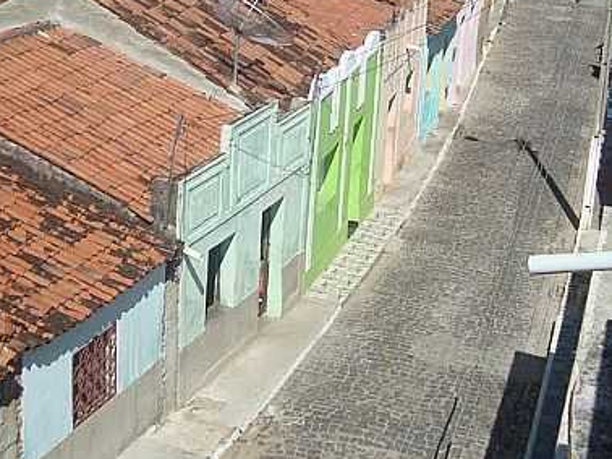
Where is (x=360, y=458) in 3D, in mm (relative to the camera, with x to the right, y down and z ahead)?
(666, 2799, 15850)

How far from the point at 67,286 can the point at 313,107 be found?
6682 millimetres

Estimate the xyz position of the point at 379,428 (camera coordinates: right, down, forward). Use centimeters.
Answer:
(95, 256, 1658)

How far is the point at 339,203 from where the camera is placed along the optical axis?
21.6 metres

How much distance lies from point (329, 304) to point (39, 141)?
20.8 feet

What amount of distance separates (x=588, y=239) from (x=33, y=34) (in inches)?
397

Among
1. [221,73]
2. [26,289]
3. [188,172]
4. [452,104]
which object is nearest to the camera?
[26,289]

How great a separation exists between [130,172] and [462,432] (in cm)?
544

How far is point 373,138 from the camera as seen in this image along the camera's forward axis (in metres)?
23.2

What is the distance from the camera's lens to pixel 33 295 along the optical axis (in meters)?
13.1

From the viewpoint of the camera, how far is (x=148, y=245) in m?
14.7

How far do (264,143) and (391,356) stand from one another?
3.66m

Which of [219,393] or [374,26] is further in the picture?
[374,26]

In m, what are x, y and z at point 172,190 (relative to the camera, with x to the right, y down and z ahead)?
(-1.58, -0.46, 14.95)

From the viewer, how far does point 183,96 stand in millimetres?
17771

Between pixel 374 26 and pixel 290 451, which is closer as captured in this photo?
pixel 290 451

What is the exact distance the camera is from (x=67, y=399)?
13.6m

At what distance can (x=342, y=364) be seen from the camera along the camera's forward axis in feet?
59.7

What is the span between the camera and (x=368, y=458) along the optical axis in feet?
52.1

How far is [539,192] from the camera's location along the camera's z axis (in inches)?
999

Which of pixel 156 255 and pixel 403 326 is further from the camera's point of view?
pixel 403 326

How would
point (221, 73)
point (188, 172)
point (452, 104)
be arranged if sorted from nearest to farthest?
1. point (188, 172)
2. point (221, 73)
3. point (452, 104)

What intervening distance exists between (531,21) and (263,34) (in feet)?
71.5
